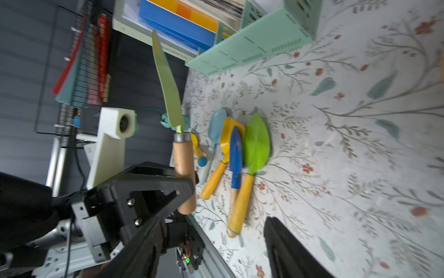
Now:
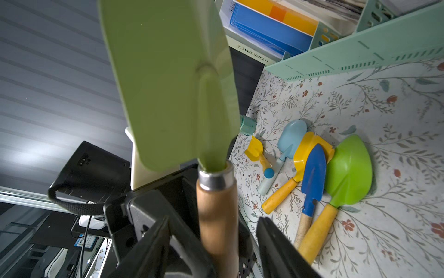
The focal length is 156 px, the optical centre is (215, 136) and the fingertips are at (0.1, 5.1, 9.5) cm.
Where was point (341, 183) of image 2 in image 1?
[254, 154]
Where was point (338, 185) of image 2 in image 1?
[252, 156]
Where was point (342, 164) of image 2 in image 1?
[251, 138]
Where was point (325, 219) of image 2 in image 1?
[246, 187]
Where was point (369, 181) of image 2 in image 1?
[269, 147]
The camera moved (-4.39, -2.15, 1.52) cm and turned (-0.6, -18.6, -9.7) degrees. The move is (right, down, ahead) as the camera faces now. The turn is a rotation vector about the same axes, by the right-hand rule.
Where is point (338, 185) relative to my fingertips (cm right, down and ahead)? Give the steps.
Match in image 1: (252, 156)
Lens distortion: small
With the camera's turn undone = (252, 156) rotated by (0.6, 18.6, 9.7) degrees = (307, 169)
Shift in x = 307 - 338 = -31 px
Pixels from centre = 307 - 215 = 92 px
Depth = (focal length * move right - pixels from centre * move ahead) / shift = (156 * (-4.39) - 92 * 1.52) / (-31) = (-684.84 - 139.84) / (-31) = -824.68 / (-31) = 26.6 cm
Right of the camera ~ 21.2 cm
Down from the camera ~ 7.9 cm
Offset = (right, down, depth) - fingertips = (21.2, 7.9, 26.6) - (0.1, 5.1, 9.5) = (21.1, 2.8, 17.1) cm
Between the fingers? no
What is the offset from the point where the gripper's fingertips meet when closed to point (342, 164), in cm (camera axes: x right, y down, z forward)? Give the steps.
Match in image 1: (251, 138)
Lens distortion: small
With the camera's turn undone = (251, 138) rotated by (0.6, 18.6, 9.7) degrees = (310, 148)
Shift in x = 310 - 342 = -32 px
Pixels from centre = 310 - 215 = 95 px
Depth = (focal length * move right - pixels from centre * move ahead) / shift = (156 * (-4.39) - 95 * 1.52) / (-32) = (-684.84 - 144.4) / (-32) = -829.24 / (-32) = 25.9 cm
Right of the camera ~ 21.2 cm
Down from the camera ~ 4.4 cm
Offset = (right, down, depth) - fingertips = (21.2, 4.4, 25.9) - (0.1, 5.1, 9.5) = (21.1, -0.7, 16.4) cm
Between the fingers? no
